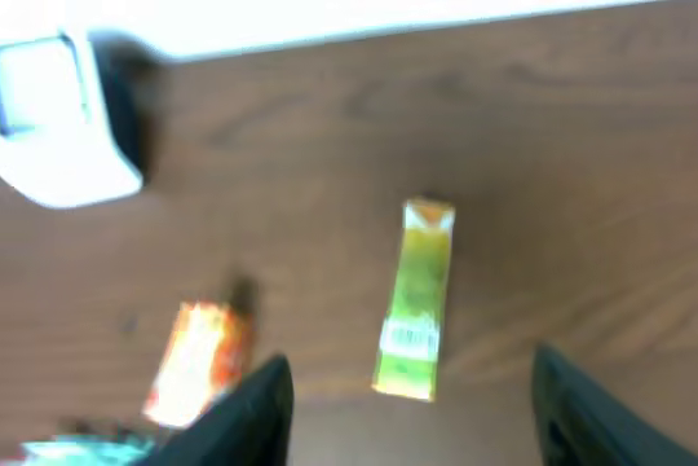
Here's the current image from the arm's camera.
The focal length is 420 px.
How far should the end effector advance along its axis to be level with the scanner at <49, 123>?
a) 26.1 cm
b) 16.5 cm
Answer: a) 26.1 cm
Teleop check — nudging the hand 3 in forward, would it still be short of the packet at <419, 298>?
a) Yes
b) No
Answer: a) Yes
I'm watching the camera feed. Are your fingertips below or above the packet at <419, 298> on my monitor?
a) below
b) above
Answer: a) below
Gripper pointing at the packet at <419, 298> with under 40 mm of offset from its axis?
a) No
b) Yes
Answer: a) No
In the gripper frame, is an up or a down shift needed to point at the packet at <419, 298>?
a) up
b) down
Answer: b) down
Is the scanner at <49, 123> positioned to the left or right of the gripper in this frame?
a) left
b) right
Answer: a) left
